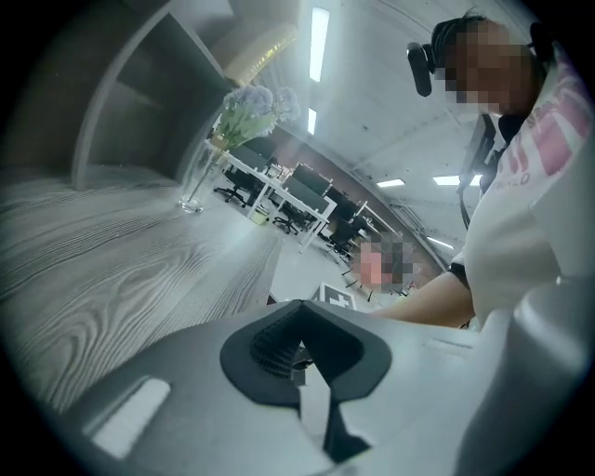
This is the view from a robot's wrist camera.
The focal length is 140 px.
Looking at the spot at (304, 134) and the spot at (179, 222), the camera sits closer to the spot at (179, 222).
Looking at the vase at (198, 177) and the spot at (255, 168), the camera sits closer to the vase at (198, 177).
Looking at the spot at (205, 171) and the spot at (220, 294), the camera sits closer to the spot at (220, 294).
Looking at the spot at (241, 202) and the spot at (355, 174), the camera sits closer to the spot at (241, 202).
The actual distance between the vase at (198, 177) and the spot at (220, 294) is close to 20.6 cm.
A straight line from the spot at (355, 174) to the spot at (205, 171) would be 517.7 cm long.
